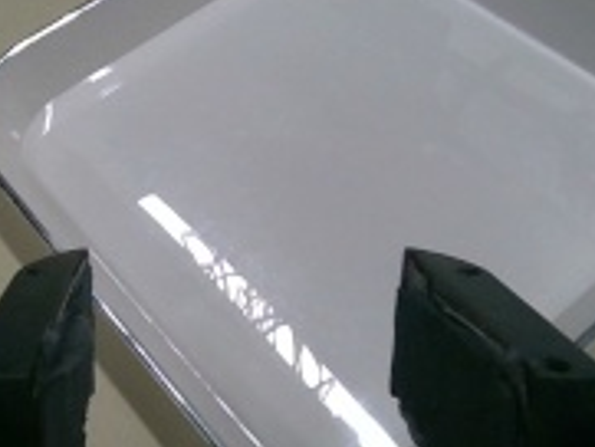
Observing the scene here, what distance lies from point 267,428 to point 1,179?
96 millimetres

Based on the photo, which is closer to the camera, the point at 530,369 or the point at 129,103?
the point at 530,369

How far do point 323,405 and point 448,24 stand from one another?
0.12m

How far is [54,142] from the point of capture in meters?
0.20

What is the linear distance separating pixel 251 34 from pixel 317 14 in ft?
0.07

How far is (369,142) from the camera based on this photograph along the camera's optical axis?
0.656 feet

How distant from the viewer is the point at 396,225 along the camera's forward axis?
7.31 inches

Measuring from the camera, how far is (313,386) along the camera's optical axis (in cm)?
16.2

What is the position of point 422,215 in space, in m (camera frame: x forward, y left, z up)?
(0.187, -0.031, 0.002)

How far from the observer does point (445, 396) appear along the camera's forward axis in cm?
9.0

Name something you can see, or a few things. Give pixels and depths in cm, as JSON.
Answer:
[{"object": "dish", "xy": [363, 182], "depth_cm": 19.3}]

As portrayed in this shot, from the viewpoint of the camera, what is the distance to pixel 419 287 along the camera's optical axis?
0.316ft

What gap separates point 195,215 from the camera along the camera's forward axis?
18.6 cm

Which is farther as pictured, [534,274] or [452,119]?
[452,119]

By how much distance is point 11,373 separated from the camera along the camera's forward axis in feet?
0.22

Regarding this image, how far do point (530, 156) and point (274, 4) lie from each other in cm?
9.0

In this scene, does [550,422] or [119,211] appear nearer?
[550,422]

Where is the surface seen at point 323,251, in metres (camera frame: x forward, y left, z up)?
(0.181, -0.006, -0.007)
